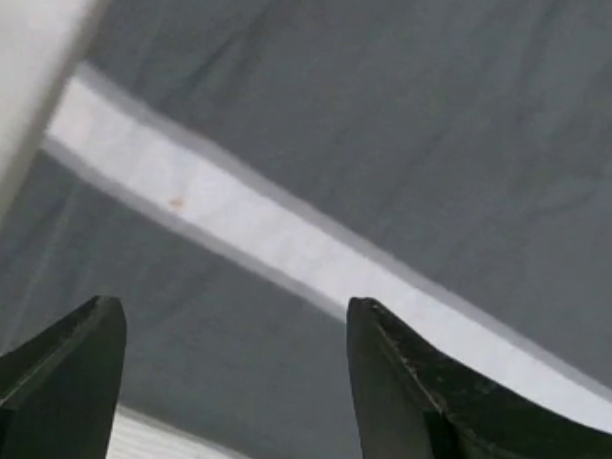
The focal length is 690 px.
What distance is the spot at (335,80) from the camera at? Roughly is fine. 30 centimeters
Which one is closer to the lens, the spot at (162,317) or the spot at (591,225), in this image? the spot at (162,317)
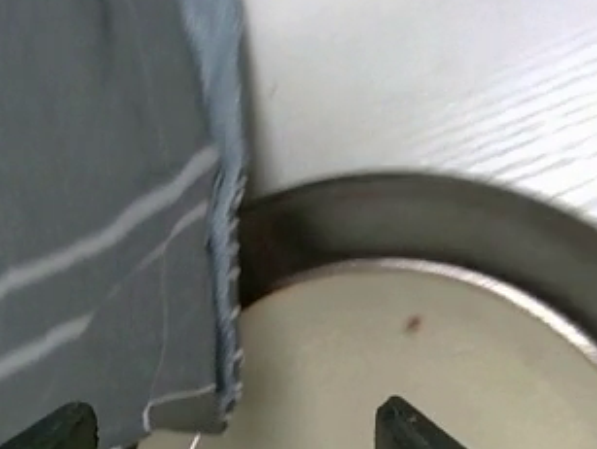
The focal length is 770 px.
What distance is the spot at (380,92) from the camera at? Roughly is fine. 27 centimeters
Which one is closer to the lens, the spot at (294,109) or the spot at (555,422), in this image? the spot at (555,422)
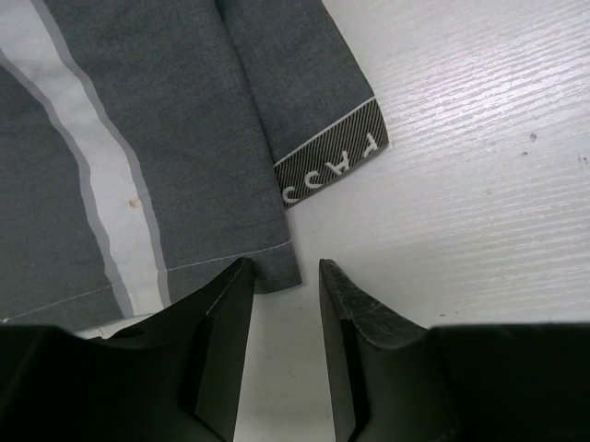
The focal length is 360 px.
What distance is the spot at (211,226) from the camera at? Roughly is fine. 16 centimeters
